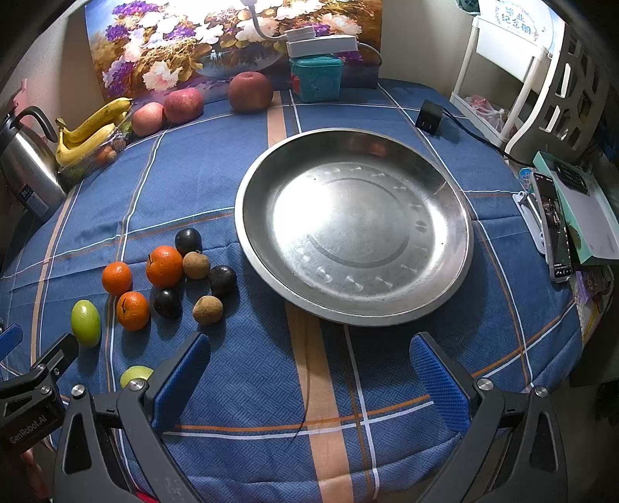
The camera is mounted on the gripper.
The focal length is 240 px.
What's the camera depth reading for point (481, 109)?
1) 71 cm
2) 37 cm
Answer:
2) 37 cm
How far apart are point (414, 239) and the teal box seen at (316, 77) in real space, point to point?
1) 62 cm
2) 31 cm
Answer:
2) 31 cm
Depth estimate for the teal box seen at (316, 77), please.
1) 55 cm
2) 9 cm
3) 17 cm
4) 30 cm
Answer:
4) 30 cm
is point (202, 272) further away than 50 cm from cam
1) Yes
2) No
Answer:
2) No
How far is point (202, 272) to the big metal plate seen at (460, 247)?
1) 98 cm
2) 24 cm
3) 39 cm
4) 61 cm
Answer:
2) 24 cm
